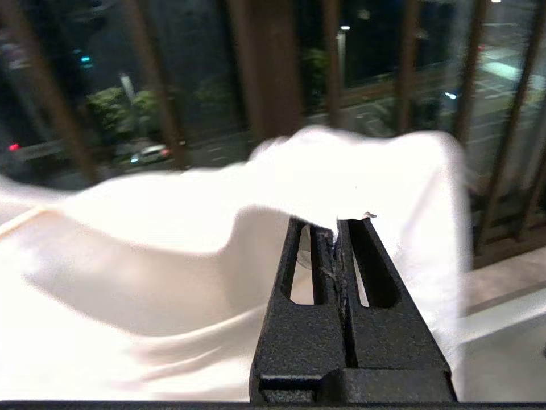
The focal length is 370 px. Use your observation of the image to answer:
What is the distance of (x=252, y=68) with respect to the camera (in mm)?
500

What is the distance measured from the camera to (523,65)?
0.629 meters

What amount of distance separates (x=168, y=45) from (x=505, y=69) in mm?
565

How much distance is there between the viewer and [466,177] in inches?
30.31

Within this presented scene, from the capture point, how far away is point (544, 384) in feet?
2.954

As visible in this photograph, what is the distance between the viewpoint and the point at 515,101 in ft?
2.171

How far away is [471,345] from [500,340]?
3.61 inches

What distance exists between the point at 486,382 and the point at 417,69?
0.836 m

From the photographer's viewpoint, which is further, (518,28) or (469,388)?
(469,388)

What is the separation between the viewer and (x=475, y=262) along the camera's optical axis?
0.834m

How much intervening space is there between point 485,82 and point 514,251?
1.423ft

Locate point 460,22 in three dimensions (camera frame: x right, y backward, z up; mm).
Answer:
(288, -548, 280)

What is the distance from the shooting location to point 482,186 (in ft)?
2.605

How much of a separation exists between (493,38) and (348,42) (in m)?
0.258

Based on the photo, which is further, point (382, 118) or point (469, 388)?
point (469, 388)

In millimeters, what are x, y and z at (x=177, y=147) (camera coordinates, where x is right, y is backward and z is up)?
(-144, -571, 88)

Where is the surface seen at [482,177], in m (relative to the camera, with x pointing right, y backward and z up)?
(0.456, -0.774, 0.060)

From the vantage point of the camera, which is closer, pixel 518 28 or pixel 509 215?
pixel 518 28

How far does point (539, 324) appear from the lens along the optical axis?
39.74 inches

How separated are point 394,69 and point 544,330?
0.933 metres

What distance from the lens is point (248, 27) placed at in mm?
471
